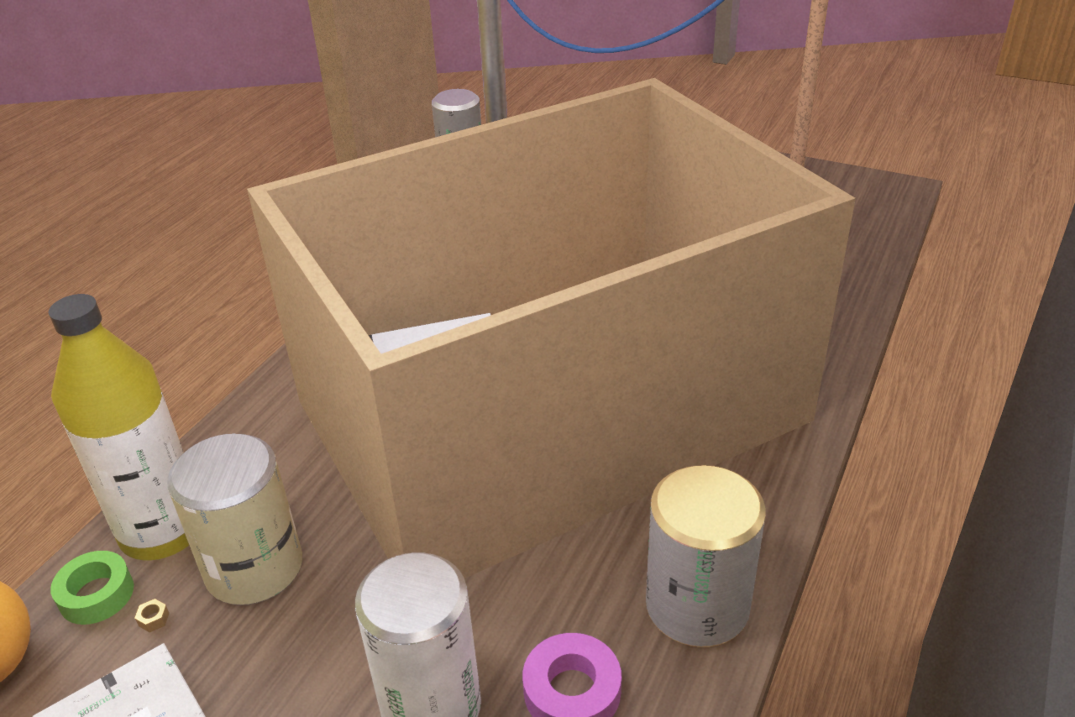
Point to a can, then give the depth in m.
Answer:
(419, 637), 0.560 m

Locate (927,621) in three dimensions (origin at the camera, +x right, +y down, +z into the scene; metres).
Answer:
(0.665, 0.449, 1.689)

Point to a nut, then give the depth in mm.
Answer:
[148,611], 723 mm

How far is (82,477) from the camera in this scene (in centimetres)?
203.4

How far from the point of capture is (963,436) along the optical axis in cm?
203.6

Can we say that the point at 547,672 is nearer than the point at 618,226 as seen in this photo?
Yes

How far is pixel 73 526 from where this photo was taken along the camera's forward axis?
1.93 metres

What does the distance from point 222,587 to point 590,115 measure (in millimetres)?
497

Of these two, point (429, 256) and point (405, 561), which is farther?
point (429, 256)

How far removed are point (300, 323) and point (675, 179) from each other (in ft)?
1.21

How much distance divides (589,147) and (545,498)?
33.8 centimetres

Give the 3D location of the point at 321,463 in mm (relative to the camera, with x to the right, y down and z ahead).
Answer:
(-184, 89, 843)

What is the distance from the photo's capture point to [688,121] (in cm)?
86.0

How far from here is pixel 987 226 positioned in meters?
2.66

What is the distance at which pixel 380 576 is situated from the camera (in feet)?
1.94

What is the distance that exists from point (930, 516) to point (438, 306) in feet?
4.32

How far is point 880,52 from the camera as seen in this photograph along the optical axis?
3.59m

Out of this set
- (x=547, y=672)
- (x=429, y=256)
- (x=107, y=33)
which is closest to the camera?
(x=547, y=672)

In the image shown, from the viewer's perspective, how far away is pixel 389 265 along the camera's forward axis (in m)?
0.86
